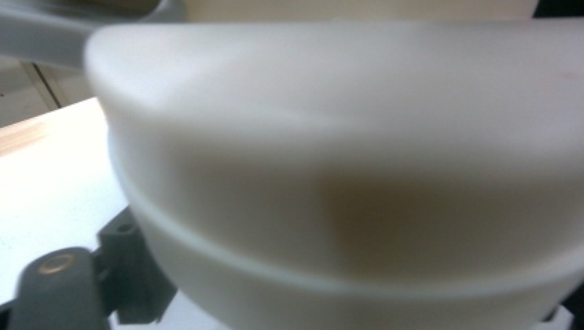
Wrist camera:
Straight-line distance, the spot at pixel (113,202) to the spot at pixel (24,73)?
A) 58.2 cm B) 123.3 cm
B
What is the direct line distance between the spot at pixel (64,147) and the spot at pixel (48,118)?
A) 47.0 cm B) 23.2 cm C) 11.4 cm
C
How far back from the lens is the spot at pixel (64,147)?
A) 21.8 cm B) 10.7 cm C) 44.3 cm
A
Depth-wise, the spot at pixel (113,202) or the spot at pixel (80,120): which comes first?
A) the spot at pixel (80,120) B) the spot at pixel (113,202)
B
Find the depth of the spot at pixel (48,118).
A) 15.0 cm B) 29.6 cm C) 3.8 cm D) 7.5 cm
B
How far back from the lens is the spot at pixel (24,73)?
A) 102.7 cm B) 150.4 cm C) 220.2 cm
A
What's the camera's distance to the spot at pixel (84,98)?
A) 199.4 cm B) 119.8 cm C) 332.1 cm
B
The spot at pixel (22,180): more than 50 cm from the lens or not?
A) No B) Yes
A
